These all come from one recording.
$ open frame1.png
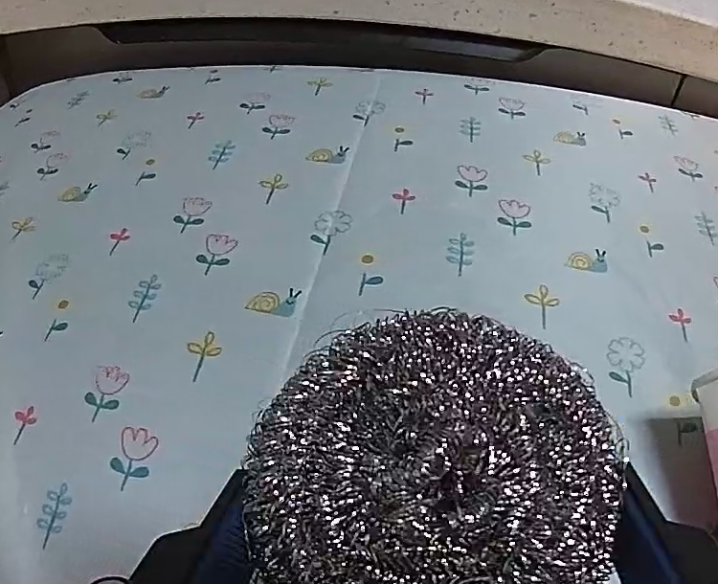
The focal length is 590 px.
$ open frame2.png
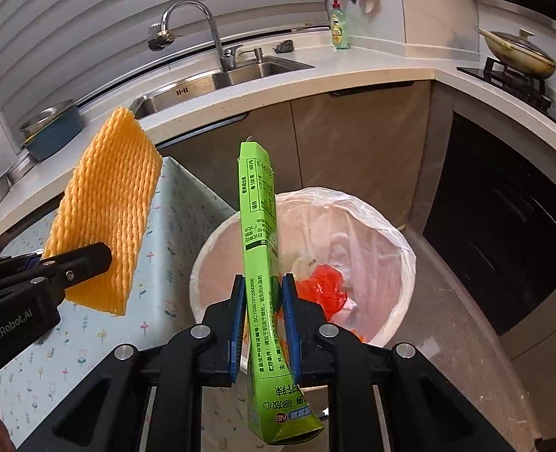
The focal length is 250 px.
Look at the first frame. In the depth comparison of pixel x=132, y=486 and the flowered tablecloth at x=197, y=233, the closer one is pixel x=132, y=486.
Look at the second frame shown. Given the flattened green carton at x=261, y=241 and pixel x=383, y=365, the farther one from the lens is the flattened green carton at x=261, y=241.
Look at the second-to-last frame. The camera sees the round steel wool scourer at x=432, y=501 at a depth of 10 cm.
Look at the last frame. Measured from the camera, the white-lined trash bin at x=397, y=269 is 26 cm away.
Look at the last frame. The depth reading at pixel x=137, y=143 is 16 cm.
